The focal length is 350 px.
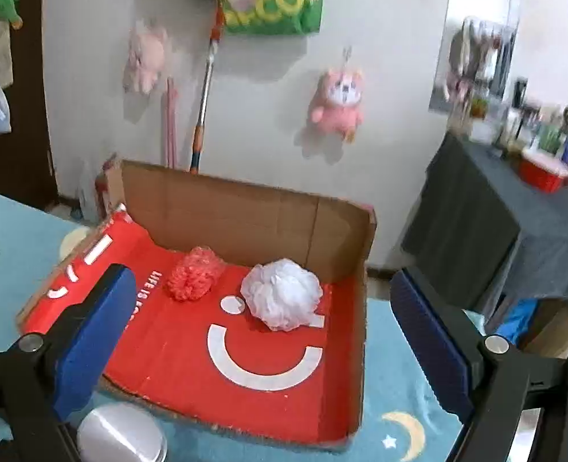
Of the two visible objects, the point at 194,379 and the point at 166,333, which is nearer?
the point at 194,379

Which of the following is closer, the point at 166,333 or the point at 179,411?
the point at 179,411

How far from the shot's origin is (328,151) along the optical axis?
1330 millimetres

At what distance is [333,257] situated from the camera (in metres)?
0.486

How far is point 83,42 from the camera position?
4.009 ft

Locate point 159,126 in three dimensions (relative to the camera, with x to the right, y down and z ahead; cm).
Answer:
(-53.0, -43.5, 139.3)

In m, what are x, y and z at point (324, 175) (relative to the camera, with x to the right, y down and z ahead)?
(0.160, -0.218, 1.389)

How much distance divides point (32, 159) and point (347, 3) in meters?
1.628

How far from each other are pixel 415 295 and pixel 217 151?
1.389 meters

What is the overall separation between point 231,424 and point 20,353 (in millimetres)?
303

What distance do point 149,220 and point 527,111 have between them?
109.3 centimetres

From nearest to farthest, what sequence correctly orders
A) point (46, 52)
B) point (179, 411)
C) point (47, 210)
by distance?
point (179, 411)
point (46, 52)
point (47, 210)

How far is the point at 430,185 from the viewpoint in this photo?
4.224ft

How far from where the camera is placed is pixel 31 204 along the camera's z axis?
1.521 m

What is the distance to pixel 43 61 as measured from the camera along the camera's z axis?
1.293 meters

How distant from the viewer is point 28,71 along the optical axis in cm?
122.4

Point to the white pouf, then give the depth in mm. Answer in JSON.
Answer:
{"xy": [282, 293], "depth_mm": 410}

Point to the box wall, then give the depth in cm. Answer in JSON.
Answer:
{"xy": [242, 209], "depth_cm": 46.7}

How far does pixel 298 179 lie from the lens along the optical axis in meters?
1.420
